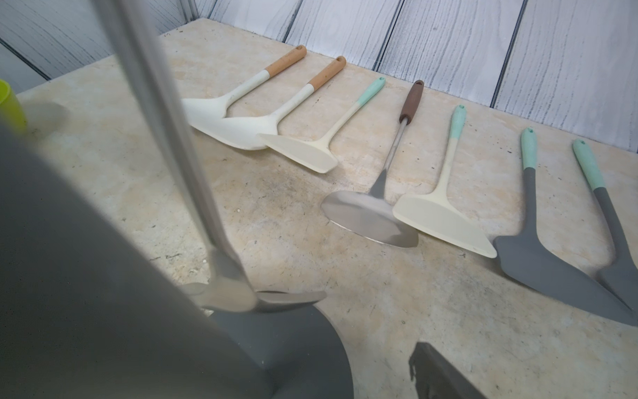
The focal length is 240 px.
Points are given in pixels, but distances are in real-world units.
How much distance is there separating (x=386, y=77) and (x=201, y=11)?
1.605ft

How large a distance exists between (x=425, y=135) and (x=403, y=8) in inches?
8.95

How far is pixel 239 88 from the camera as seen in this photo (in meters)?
0.390

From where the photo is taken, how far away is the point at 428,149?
346 mm

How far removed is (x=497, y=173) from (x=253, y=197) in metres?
0.324

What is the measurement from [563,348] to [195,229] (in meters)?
0.355

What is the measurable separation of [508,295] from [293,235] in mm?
217

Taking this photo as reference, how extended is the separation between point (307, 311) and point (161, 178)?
22.9 centimetres

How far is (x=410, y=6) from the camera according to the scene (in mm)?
425

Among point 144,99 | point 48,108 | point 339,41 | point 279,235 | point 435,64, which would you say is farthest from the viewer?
point 339,41

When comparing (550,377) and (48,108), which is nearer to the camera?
(550,377)

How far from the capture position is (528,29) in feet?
1.234

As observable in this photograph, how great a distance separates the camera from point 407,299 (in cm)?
21.6

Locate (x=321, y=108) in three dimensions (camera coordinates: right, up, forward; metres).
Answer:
(0.003, 0.135, 0.390)

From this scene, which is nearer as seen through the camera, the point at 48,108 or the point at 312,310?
the point at 312,310

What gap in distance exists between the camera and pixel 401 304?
212mm

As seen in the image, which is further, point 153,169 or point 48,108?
point 48,108

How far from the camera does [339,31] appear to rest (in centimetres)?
49.1

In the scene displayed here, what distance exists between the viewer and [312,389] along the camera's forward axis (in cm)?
16.5

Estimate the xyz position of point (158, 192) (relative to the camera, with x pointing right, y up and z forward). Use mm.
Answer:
(-186, 7, 267)

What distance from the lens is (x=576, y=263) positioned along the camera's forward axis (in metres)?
0.251

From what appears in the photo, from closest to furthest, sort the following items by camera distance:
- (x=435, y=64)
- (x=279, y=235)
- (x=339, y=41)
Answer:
(x=279, y=235) → (x=435, y=64) → (x=339, y=41)

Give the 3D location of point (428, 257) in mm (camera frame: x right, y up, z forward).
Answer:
(113, -56, 243)
